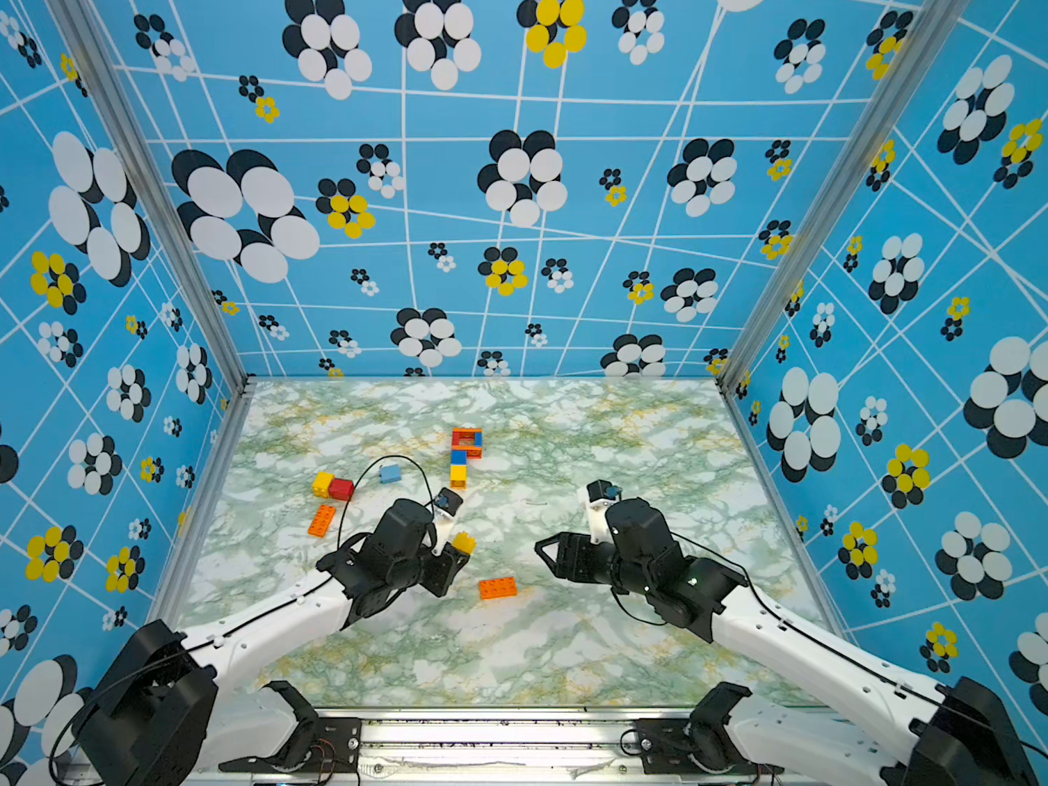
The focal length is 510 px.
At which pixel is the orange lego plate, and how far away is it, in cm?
(468, 439), 109.8 cm
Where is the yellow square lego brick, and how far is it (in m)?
(320, 485), 1.015 m
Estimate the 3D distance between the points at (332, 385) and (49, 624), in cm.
69.0
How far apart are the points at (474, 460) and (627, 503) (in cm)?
45.5
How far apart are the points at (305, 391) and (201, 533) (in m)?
0.384
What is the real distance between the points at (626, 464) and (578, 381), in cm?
24.6
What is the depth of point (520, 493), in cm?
103.2
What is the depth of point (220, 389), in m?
1.197
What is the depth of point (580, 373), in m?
1.264
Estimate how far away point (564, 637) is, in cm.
85.2
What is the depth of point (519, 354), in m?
1.214
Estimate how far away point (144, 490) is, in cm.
90.1
